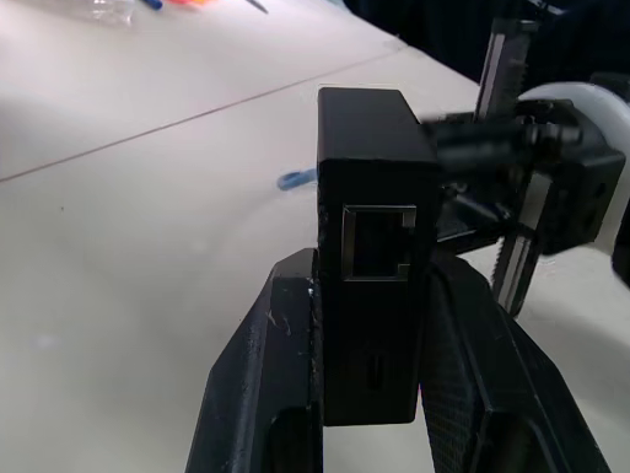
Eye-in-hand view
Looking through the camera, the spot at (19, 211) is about 0.26 metres away.
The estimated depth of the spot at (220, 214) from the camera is 0.31 metres.
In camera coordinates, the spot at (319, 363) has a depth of 0.07 metres.
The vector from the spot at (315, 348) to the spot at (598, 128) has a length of 0.14 metres.
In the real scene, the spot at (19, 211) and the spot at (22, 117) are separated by 0.09 metres, point to point.
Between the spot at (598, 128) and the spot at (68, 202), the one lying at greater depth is the spot at (68, 202).
